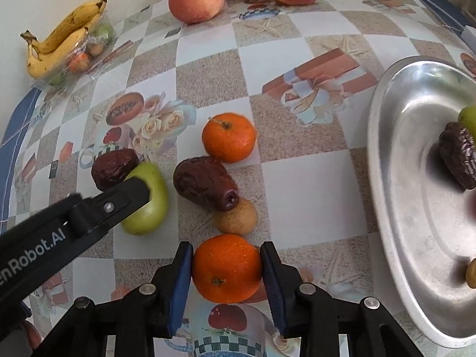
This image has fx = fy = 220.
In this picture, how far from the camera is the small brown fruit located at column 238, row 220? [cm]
about 12.8 cm

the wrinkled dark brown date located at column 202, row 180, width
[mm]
about 29 mm

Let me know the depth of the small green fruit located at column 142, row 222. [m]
about 0.133 m

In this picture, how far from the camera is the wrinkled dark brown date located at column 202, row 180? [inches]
about 4.9 in

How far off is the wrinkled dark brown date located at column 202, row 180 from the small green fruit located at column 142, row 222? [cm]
about 4.8 cm

